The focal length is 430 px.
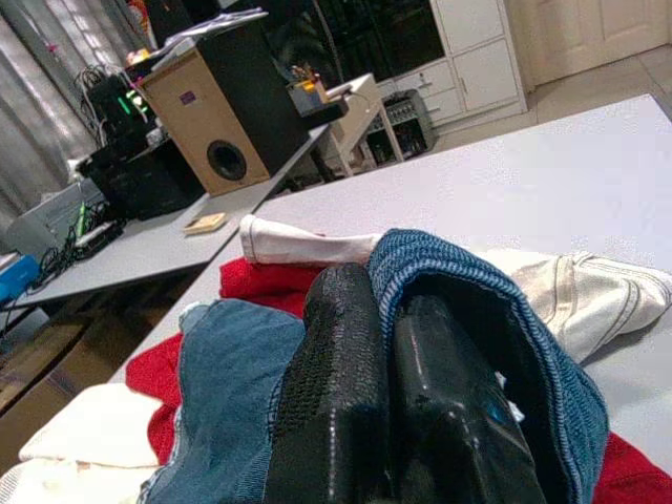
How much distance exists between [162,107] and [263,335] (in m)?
0.884

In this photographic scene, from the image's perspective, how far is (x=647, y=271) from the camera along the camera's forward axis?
318 millimetres

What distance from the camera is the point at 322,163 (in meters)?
1.287

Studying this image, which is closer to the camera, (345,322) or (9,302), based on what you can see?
(345,322)

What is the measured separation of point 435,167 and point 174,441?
553 millimetres

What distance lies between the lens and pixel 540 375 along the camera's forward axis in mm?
79

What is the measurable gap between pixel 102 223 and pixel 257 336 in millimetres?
1167

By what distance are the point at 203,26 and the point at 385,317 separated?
109.2 centimetres

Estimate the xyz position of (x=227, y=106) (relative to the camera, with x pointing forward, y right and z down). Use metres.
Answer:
(0.959, -0.255, -0.330)

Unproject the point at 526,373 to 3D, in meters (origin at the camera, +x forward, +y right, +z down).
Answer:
(0.081, 0.036, 0.023)

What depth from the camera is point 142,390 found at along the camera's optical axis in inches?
18.85

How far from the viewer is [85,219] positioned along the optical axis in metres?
1.292

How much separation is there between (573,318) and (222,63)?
2.986 feet

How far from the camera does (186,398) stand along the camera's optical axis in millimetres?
339

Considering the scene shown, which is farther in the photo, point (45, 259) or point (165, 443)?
point (45, 259)

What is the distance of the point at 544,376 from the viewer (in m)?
0.079

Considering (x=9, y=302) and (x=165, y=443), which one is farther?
(x=9, y=302)

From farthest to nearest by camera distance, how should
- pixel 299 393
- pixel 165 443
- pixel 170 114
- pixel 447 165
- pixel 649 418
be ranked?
1. pixel 170 114
2. pixel 447 165
3. pixel 165 443
4. pixel 649 418
5. pixel 299 393

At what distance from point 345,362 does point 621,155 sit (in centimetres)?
58.8

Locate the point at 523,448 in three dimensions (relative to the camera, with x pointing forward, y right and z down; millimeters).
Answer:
(60, 26, 28)

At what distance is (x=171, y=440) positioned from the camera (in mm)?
389

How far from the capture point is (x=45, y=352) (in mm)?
1164

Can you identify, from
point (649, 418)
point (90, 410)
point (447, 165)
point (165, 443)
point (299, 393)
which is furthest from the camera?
point (447, 165)
